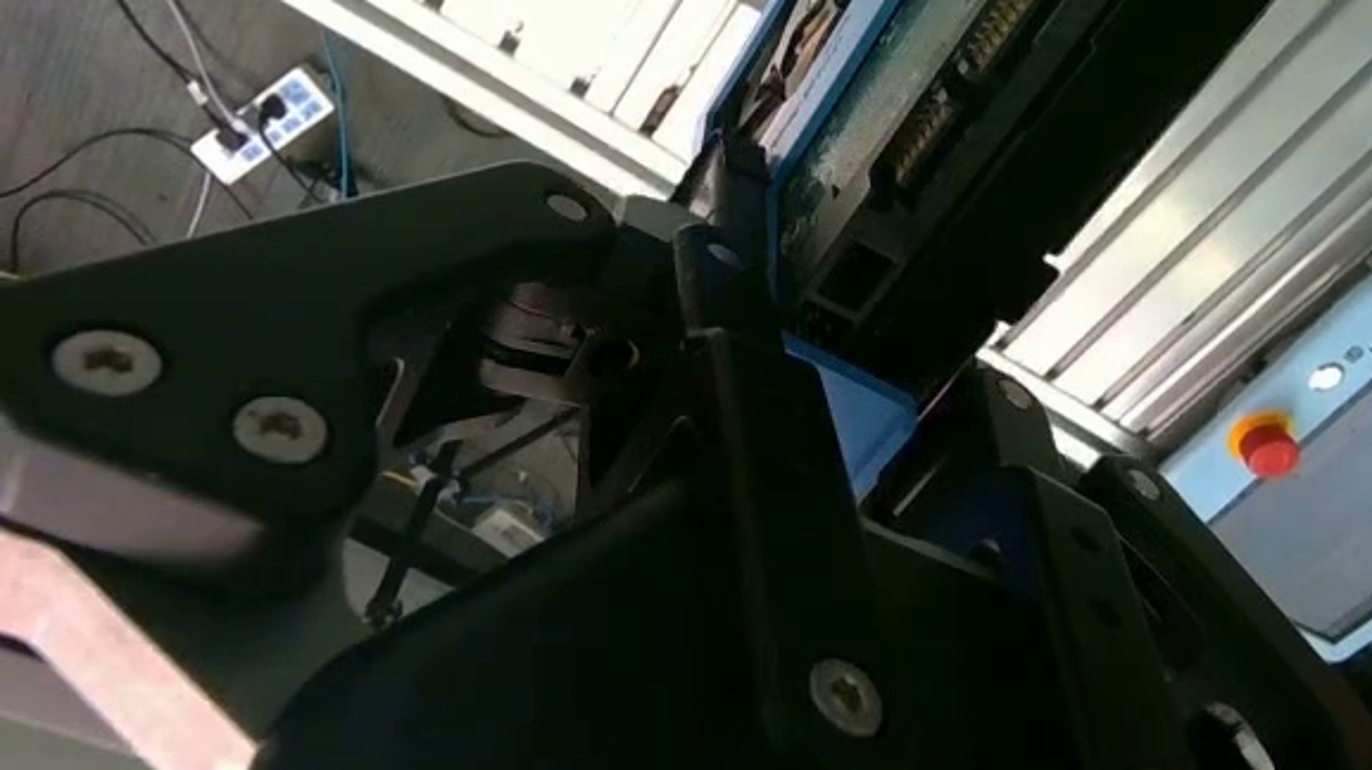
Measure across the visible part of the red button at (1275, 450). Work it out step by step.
True size ≈ 3.1 cm
Endpoints: (1240, 450), (1299, 450)
Apparent size = 1299 - 1240 = 59 px
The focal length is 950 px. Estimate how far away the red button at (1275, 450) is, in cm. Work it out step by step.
Distance = focal length * true size / apparent size = 950 * 3.1 / 59 = 49.9 cm
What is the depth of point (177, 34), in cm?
132.6
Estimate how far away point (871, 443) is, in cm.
12.9
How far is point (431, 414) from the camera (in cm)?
10.0
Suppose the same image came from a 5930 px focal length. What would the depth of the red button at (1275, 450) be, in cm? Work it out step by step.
Distance = focal length * true size / apparent size = 5930 * 3.1 / 59 = 311.6 cm
